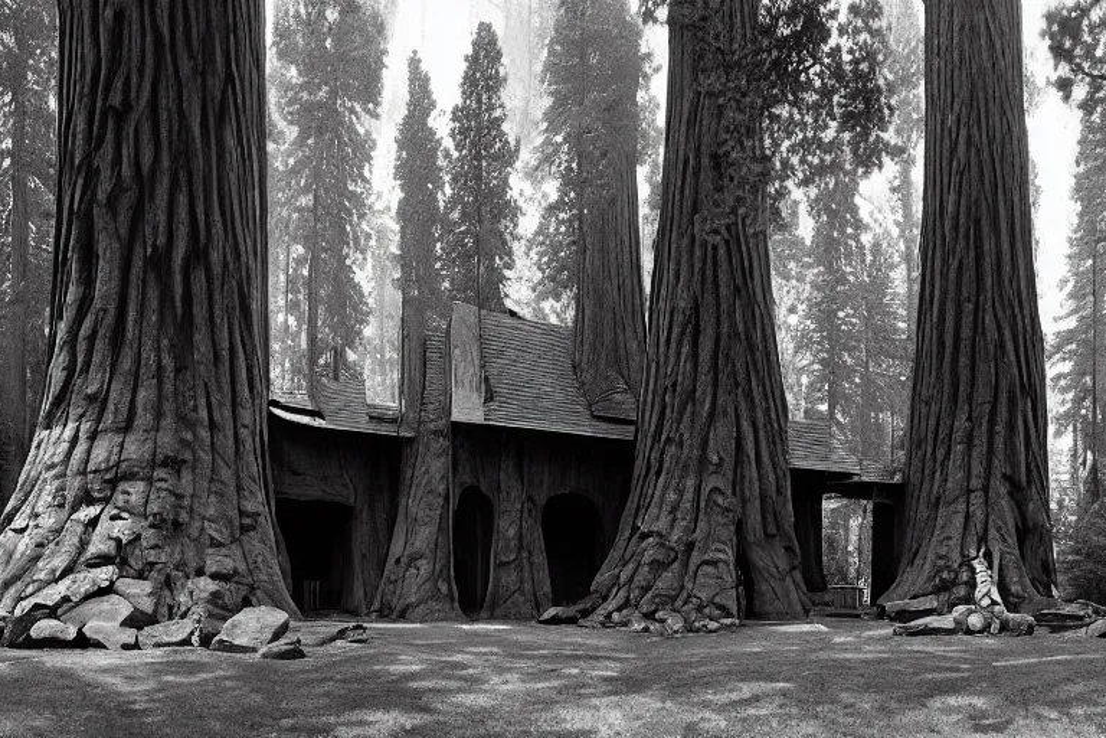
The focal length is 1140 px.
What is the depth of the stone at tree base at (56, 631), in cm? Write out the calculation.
Edge pixels: (28, 632), (78, 632)
Actual span ~ 37.9 cm
Span in pixels = 78 - 28 = 50 px
Distance from the camera = focal length * actual span / span in pixels = 1140 * 37.9 / 50 = 864.1 cm
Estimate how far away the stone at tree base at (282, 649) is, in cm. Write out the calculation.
Edge pixels: (257, 655), (305, 647)
Actual span ~ 34.8 cm
Span in pixels = sqrt((305 - 257)**2 + (655 - 647)**2) = 49 px
Distance from the camera = focal length * actual span / span in pixels = 1140 * 34.8 / 49 = 809.6 cm
